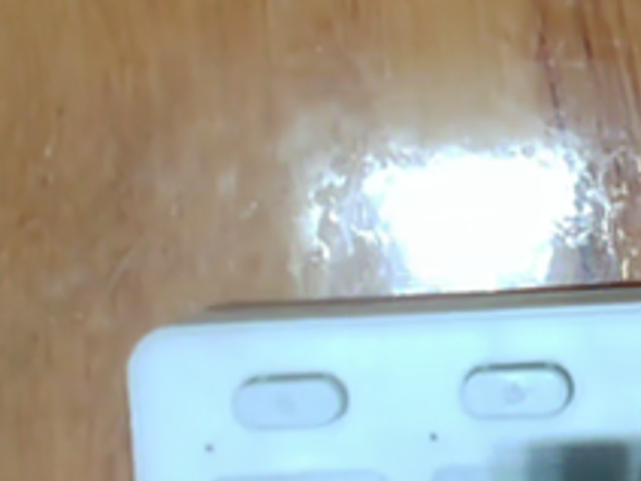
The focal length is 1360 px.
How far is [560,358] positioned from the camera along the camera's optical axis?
0.24m

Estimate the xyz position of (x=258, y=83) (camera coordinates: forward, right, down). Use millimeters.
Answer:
(288, -12, -32)

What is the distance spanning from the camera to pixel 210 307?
29.2cm

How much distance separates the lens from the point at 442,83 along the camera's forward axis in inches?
10.97

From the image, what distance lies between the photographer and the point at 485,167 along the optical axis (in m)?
0.28

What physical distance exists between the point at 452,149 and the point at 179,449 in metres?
0.08

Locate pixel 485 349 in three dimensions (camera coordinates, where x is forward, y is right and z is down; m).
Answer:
(0.247, 0.030, 0.020)

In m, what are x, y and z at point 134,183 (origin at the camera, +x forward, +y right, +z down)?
(0.294, -0.038, -0.012)

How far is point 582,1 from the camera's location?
272mm

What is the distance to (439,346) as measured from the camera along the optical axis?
9.79 inches

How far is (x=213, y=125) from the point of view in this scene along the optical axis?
29.0 cm

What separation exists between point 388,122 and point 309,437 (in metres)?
0.07

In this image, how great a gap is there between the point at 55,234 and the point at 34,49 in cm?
3.8

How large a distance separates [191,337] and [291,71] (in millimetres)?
61

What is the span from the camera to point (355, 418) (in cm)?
25.3

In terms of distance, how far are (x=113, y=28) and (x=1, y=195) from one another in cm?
4.2

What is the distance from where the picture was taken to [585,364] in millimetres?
242
